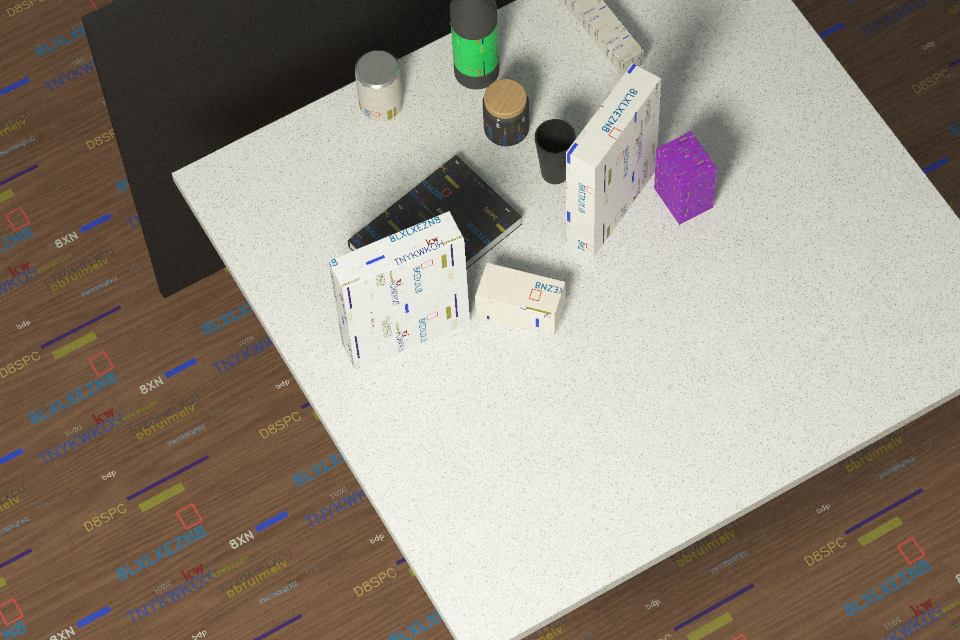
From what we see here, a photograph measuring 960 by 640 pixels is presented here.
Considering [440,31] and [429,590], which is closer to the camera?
[429,590]

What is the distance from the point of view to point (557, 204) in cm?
443.9

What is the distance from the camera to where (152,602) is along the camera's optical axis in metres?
5.063

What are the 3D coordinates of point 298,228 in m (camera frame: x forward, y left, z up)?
(4.433, 0.295, 0.149)

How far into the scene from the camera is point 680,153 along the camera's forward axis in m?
4.327

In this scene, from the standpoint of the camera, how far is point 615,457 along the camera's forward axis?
4.230m

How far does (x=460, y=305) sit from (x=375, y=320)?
0.513ft

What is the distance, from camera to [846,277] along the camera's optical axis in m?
4.362

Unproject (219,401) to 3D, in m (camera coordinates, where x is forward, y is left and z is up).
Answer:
(5.248, 0.502, -0.157)

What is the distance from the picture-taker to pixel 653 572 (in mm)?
5061

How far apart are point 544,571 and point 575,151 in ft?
2.104

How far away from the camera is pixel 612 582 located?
4.139 meters

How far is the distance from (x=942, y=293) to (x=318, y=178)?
3.374ft

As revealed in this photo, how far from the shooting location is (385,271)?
4.078 metres

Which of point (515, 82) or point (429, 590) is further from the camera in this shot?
point (515, 82)

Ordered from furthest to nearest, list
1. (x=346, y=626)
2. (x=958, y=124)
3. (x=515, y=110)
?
1. (x=958, y=124)
2. (x=346, y=626)
3. (x=515, y=110)

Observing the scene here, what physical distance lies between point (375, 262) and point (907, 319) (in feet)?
2.864
